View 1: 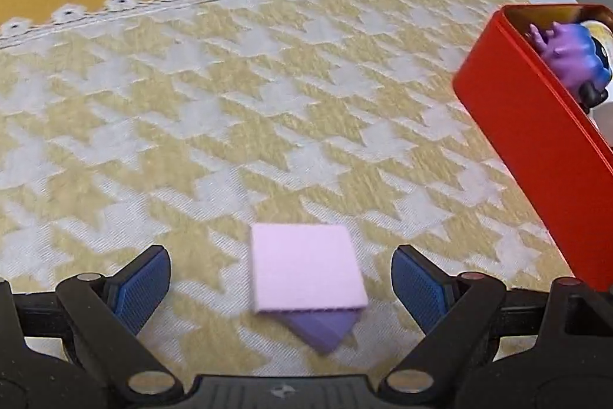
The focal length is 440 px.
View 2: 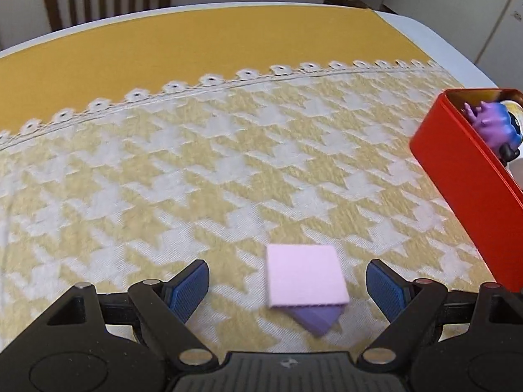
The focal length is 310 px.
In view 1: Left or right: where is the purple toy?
Right
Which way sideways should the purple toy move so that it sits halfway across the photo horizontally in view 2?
Left
